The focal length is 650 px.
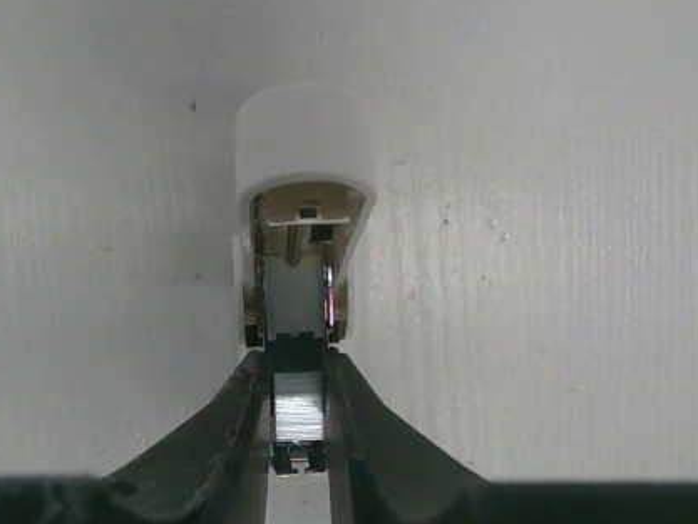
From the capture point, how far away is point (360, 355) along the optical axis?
0.174 m

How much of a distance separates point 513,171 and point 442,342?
4.8 centimetres

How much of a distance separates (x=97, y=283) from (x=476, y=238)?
9.9 centimetres

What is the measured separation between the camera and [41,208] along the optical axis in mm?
159

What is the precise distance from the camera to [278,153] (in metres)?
0.093

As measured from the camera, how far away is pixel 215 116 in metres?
0.162

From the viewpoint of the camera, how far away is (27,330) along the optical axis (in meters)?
0.162

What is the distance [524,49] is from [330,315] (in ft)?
0.278

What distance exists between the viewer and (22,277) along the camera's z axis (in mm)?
160

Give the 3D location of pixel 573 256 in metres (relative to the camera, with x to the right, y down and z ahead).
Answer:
(0.059, -0.001, 0.178)

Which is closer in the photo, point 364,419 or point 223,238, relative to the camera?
point 364,419

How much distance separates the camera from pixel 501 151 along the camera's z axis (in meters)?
0.172

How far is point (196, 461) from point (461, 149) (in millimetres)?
114

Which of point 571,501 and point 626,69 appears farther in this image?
point 626,69

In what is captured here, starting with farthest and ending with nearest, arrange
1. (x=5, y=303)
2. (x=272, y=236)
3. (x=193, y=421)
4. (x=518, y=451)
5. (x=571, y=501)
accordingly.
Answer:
(x=518, y=451), (x=5, y=303), (x=272, y=236), (x=193, y=421), (x=571, y=501)

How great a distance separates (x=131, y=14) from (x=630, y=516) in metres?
0.158

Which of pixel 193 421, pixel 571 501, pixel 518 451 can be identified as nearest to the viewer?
pixel 571 501

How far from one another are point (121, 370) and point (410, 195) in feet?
0.290

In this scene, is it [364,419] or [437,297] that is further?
[437,297]

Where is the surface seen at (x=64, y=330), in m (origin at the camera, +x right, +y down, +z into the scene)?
(-0.074, 0.018, 0.163)

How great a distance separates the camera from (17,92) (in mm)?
155

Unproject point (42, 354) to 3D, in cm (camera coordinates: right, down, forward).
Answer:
(-8.0, 2.4, 16.3)

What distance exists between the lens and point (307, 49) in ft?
0.534
